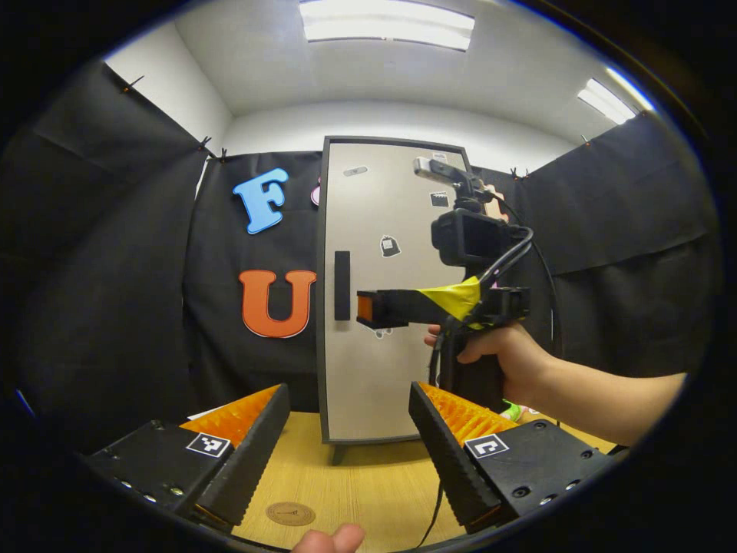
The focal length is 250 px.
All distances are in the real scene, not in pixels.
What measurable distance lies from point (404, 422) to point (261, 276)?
0.76 meters

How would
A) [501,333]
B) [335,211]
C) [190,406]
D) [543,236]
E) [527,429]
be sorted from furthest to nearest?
[543,236], [190,406], [335,211], [501,333], [527,429]

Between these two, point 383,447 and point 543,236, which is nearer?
point 383,447

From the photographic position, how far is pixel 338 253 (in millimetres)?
469

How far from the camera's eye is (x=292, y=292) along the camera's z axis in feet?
2.93

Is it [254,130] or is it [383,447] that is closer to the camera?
[383,447]

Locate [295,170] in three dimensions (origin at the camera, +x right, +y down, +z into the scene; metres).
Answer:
(-0.342, -0.577, 1.042)

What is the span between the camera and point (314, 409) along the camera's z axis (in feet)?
2.68

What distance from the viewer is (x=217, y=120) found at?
4.261 ft

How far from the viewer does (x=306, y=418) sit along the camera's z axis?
0.74m

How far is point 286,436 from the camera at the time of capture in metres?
0.59

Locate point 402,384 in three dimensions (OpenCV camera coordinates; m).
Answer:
(0.072, 0.251, 0.458)

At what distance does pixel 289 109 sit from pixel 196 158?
118.3 cm

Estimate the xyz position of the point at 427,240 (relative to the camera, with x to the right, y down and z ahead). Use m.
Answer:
(0.125, -0.087, 0.503)

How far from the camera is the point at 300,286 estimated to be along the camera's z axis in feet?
2.96

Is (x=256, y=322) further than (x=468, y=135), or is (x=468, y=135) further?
(x=468, y=135)

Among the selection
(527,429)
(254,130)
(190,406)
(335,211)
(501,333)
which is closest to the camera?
(527,429)

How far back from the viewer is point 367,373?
452 millimetres

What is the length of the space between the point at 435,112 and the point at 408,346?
6.591 ft

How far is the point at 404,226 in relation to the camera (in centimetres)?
50.2

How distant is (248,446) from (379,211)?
1.634 feet

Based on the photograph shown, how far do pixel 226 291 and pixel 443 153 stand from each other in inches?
36.33

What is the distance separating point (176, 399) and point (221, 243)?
0.76m
